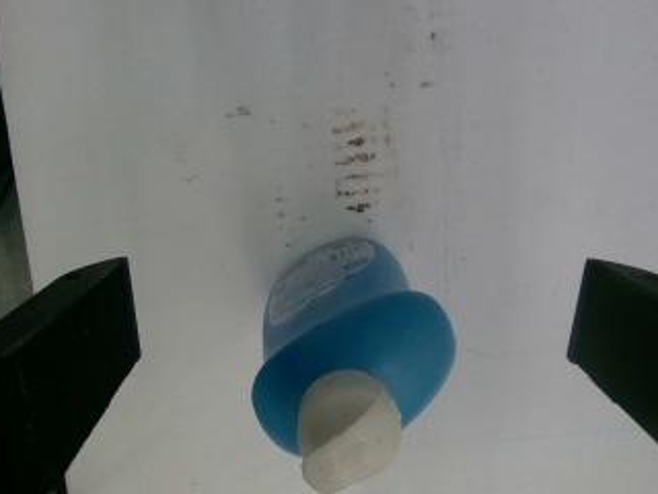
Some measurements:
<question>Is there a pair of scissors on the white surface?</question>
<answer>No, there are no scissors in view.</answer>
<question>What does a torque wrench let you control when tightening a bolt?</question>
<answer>How much turning force is applied</answer>
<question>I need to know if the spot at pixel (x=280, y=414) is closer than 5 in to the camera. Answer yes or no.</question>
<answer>no</answer>
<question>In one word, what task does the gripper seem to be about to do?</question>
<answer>Grasping</answer>
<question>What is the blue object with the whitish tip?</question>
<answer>It looks like a small plastic bottle with a wide blue collar and a whitish cap.</answer>
